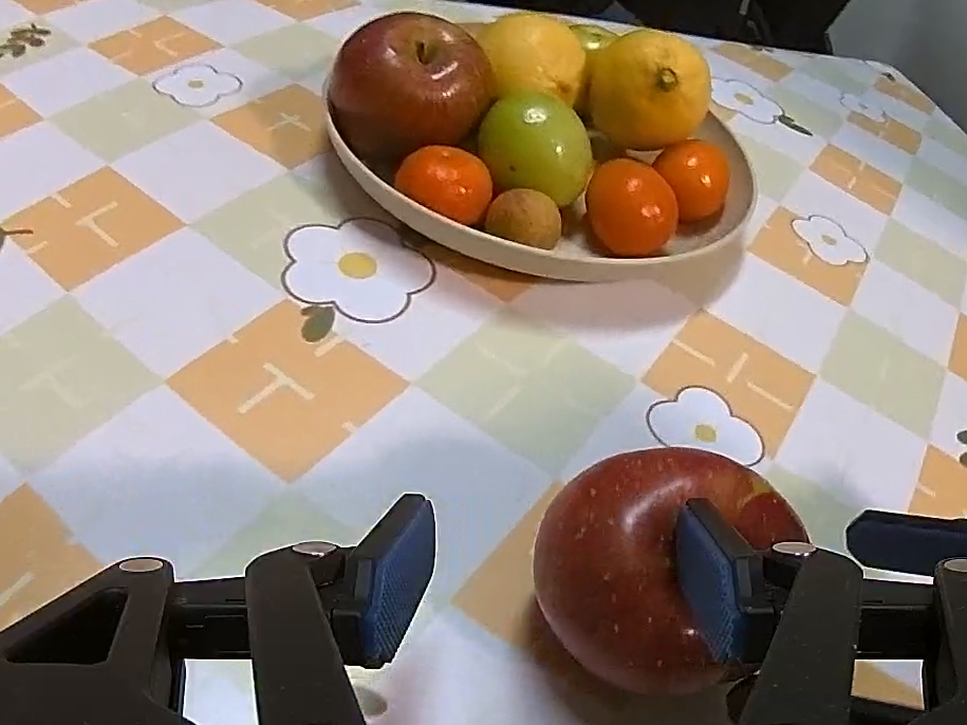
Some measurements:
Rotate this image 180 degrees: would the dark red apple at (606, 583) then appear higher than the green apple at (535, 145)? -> yes
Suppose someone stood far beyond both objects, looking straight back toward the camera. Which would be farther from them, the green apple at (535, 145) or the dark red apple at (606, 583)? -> the dark red apple
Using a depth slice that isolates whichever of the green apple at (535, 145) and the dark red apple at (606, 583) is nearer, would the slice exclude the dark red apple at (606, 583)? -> no
